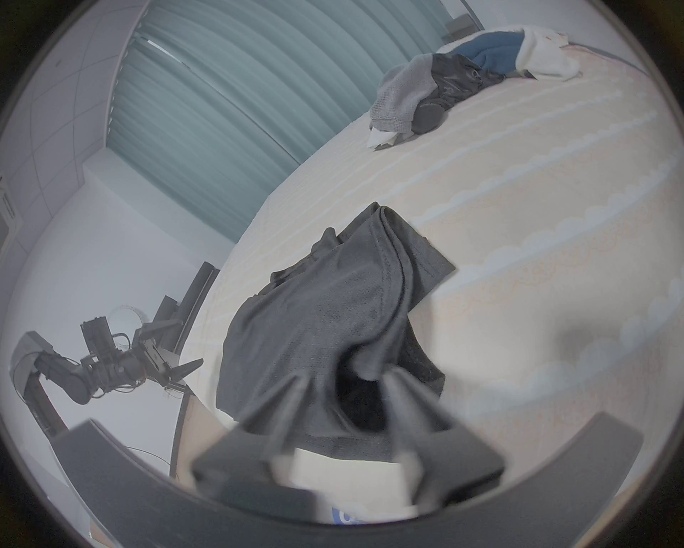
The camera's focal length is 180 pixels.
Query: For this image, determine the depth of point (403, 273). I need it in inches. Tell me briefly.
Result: The camera is separated from point (403, 273) by 5.0 inches.
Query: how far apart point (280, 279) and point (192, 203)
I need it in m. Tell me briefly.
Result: distance from point (280, 279) to point (192, 203) is roughly 2.602 meters
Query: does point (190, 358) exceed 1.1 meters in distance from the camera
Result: no
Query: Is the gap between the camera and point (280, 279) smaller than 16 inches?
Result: yes
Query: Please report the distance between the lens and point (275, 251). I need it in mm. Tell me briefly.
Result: Looking through the camera, point (275, 251) is about 407 millimeters away.
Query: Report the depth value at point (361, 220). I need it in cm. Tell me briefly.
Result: Seen from the camera, point (361, 220) lies at a depth of 19.6 centimeters.
